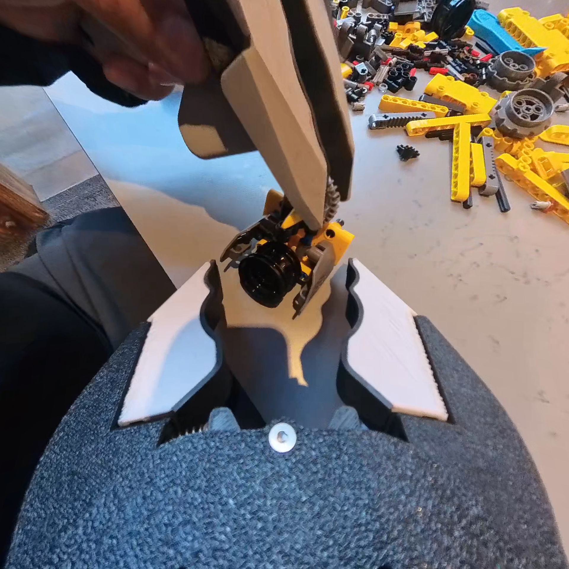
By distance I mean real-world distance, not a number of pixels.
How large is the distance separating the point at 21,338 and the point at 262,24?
21.2cm

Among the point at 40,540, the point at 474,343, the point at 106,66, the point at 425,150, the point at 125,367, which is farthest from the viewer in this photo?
the point at 425,150

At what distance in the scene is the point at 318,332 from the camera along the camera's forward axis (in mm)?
144

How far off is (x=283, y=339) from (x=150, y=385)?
0.09m

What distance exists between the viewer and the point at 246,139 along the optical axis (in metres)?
0.10

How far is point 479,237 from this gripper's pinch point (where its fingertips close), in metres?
0.14

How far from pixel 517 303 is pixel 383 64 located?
0.789ft

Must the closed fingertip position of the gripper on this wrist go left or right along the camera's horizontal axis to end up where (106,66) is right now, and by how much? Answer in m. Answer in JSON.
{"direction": "left", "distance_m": 0.087}

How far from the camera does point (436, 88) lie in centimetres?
20.8

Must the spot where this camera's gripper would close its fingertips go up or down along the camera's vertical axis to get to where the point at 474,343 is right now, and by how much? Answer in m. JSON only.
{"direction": "down", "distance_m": 0.050}

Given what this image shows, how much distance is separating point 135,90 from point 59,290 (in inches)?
8.52

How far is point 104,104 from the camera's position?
0.21 metres

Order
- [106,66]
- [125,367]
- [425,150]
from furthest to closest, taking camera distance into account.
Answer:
[425,150]
[106,66]
[125,367]

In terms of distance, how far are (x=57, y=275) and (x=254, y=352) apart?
0.24m

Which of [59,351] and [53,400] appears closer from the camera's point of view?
[53,400]

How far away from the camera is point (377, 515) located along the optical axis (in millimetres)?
41

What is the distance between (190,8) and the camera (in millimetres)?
66

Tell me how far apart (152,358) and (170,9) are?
0.11 metres

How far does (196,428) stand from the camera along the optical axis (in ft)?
0.22

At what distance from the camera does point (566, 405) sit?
132 mm

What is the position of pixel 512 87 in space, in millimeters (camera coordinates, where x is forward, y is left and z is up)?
(213, -203, 176)

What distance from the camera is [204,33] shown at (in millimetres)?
69

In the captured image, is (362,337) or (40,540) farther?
(362,337)

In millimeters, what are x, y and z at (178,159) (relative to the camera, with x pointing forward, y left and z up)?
(188, 83, 98)

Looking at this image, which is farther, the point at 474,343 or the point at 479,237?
the point at 479,237

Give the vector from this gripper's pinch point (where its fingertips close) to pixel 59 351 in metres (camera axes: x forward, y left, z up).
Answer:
(0.016, 0.158, -0.061)

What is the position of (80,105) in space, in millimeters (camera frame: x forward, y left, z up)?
(205, 176, 154)
